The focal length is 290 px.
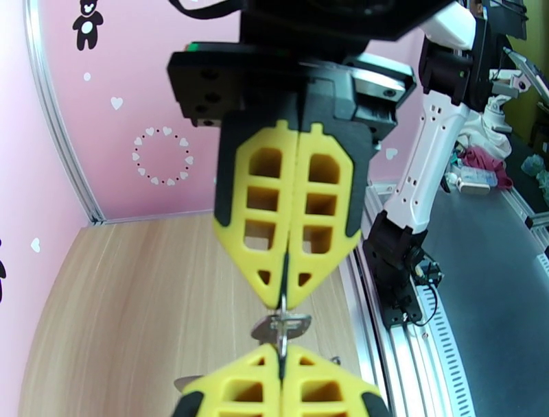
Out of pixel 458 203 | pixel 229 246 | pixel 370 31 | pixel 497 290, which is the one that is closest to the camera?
pixel 370 31

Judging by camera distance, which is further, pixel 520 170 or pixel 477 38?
pixel 520 170

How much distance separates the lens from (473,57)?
0.242m

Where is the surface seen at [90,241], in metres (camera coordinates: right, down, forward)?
(-0.521, 0.074, 0.652)

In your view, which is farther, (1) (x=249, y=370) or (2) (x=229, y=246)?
(2) (x=229, y=246)

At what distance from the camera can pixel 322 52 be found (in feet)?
0.342

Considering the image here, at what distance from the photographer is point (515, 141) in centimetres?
246.3

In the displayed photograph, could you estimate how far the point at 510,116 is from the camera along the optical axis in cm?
250.5

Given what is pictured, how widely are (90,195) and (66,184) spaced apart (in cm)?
9.5

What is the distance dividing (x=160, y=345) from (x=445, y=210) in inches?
26.77

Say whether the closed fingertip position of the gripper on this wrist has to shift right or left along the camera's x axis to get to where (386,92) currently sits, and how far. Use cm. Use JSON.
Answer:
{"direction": "right", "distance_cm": 4.2}

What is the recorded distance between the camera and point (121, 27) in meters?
0.463

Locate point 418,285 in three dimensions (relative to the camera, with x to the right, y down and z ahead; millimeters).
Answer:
(253, 131, 476)

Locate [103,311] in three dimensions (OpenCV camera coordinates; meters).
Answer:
(-0.368, 0.199, 0.481)

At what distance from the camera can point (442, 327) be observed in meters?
0.401

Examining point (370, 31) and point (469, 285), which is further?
point (469, 285)

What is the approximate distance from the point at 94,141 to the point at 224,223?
0.753 metres

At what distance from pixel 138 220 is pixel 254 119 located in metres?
0.714

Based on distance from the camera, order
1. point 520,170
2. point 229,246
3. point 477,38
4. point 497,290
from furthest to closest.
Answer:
point 520,170 → point 497,290 → point 477,38 → point 229,246

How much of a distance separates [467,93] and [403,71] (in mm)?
259

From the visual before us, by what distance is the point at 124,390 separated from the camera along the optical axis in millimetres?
353

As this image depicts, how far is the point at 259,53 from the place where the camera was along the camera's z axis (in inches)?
3.76

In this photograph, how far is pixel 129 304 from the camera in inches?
19.46

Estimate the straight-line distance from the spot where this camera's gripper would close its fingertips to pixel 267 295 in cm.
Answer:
2.3

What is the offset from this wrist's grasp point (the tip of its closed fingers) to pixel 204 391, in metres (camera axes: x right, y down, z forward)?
(-0.022, -0.004, -0.030)

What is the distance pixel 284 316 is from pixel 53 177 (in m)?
0.812

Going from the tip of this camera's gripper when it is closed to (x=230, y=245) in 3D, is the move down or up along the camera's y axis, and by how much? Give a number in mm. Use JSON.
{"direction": "up", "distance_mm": 38}
